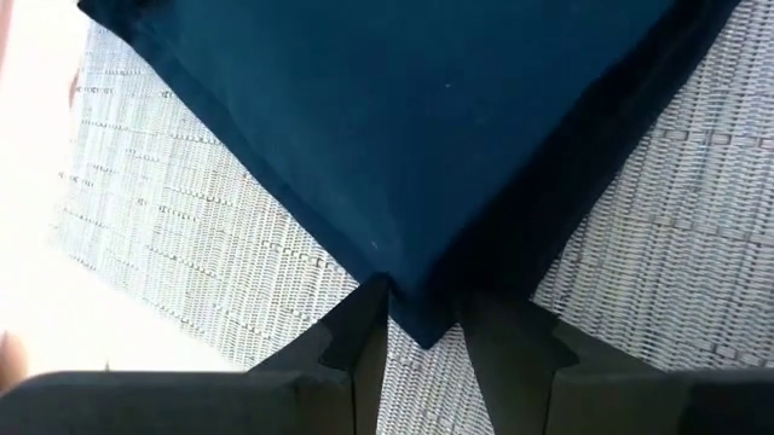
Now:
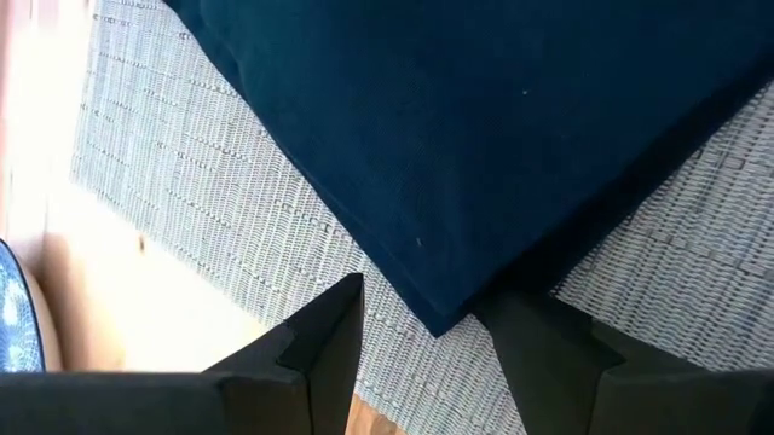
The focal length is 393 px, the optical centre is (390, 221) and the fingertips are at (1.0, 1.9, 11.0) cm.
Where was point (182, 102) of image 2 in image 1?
[164, 156]
